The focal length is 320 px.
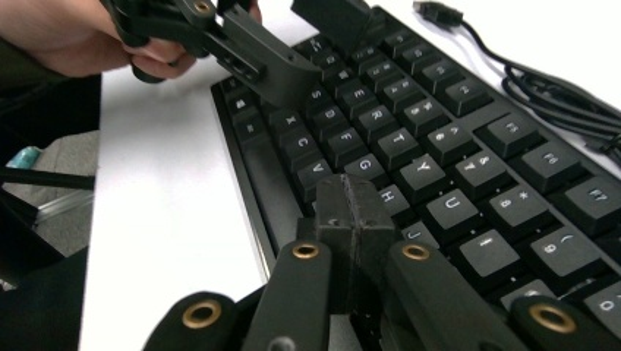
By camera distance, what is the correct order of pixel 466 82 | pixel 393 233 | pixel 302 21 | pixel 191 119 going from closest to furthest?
1. pixel 393 233
2. pixel 466 82
3. pixel 191 119
4. pixel 302 21

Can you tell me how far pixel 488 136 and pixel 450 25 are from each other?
4.36 inches

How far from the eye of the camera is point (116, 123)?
24.0cm

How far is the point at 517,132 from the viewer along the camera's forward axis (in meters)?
0.12

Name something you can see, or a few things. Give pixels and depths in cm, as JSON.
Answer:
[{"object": "keyboard", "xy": [469, 138], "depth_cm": 13.0}]

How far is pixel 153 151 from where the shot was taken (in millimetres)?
209

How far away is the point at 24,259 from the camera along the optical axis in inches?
13.00

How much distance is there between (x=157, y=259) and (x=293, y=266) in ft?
0.40

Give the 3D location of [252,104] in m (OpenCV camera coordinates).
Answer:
(-0.033, -0.042, 0.184)

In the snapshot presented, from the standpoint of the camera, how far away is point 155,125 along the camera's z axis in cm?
22.5

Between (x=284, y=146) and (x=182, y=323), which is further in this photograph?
(x=284, y=146)

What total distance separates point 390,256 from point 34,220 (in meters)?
1.51

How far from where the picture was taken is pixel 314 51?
0.20m

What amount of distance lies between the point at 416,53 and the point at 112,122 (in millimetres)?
222

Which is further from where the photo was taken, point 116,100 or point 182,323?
point 116,100

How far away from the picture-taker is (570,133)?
0.14 metres

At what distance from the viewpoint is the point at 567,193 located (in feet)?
0.35

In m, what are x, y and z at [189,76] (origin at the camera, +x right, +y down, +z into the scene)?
(-0.095, -0.080, 0.251)
